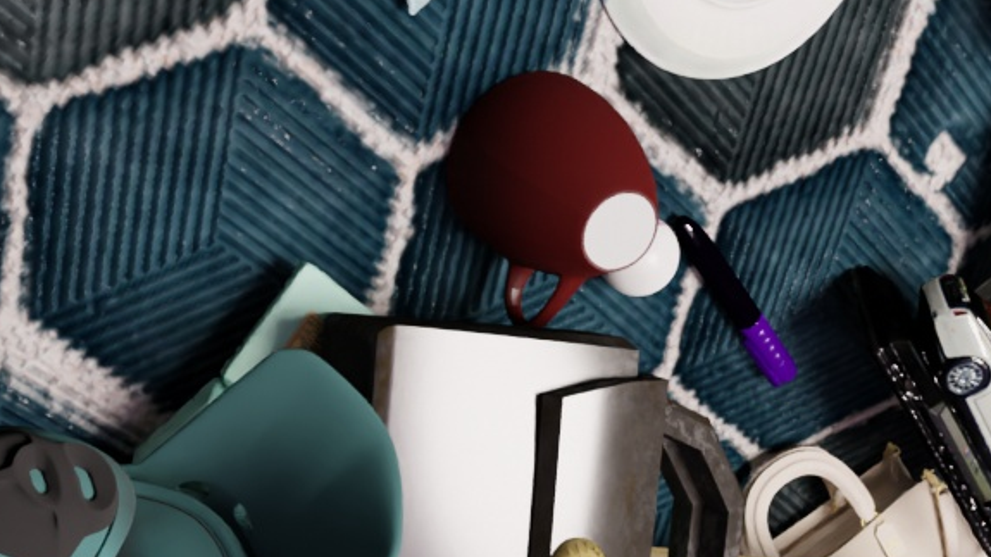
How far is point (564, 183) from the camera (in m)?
0.68
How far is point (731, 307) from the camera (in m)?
0.83
